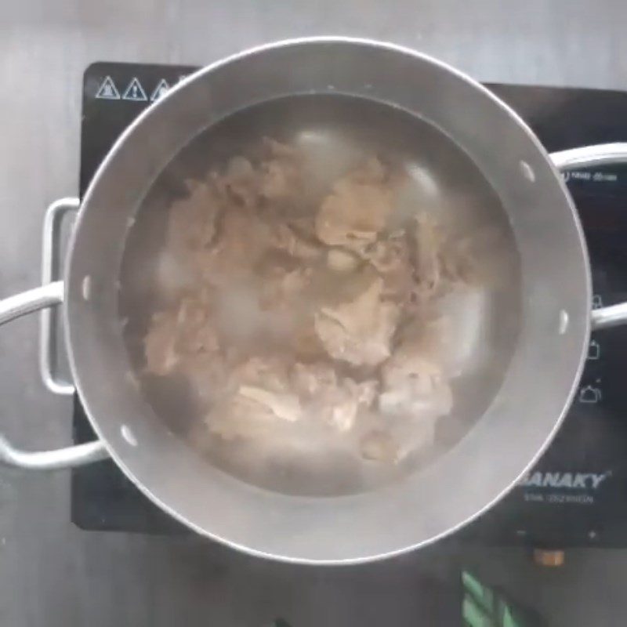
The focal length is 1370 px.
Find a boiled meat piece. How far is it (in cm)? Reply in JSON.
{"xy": [415, 378], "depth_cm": 75.6}
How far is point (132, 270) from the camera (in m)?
0.734
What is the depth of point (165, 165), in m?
0.729
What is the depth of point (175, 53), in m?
0.746
